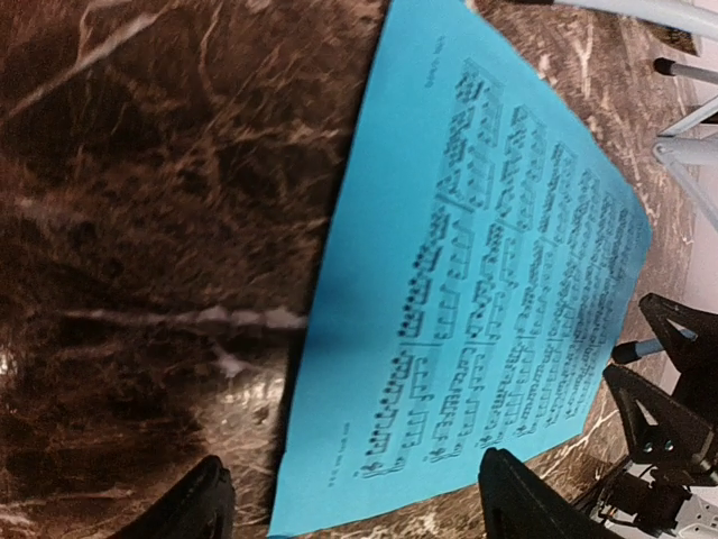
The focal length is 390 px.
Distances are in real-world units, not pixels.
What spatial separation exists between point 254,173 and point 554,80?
16.8cm

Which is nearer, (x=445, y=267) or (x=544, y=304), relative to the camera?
(x=445, y=267)

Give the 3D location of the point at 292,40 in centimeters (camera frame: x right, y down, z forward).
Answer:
(-1.6, -6.4, 9.4)

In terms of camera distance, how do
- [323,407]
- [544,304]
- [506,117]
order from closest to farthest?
[323,407], [506,117], [544,304]

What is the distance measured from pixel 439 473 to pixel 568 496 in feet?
0.98

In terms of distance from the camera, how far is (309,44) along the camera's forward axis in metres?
0.10

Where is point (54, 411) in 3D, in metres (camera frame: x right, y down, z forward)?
(-0.077, 0.037, 0.076)

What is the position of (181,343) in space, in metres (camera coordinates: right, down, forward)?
(-0.044, 0.019, 0.093)

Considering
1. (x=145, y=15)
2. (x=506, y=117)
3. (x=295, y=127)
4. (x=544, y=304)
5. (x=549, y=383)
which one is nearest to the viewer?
(x=145, y=15)

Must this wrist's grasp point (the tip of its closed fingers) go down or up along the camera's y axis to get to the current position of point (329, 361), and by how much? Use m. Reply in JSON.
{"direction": "up", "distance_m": 0.026}

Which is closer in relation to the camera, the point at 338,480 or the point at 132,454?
the point at 132,454

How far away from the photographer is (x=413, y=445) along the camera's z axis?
0.494ft

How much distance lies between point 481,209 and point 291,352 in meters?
0.09

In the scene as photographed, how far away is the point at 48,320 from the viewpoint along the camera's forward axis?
0.240 ft

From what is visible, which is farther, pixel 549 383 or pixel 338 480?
pixel 549 383

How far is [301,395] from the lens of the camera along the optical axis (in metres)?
0.12

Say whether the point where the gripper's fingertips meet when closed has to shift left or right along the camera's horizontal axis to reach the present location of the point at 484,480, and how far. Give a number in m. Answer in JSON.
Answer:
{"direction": "right", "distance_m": 0.035}

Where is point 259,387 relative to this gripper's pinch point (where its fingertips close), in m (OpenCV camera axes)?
(-0.029, -0.020, 0.016)

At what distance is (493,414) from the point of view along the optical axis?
18.4 centimetres

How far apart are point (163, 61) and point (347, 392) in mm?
113

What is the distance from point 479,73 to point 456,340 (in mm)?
109

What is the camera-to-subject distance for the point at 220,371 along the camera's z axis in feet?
0.33

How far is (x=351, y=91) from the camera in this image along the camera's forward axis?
107mm

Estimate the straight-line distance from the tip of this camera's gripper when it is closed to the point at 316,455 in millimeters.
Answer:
35

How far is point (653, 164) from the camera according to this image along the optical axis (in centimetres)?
29.4

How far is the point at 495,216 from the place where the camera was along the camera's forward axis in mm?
152

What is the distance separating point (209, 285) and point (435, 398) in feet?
0.34
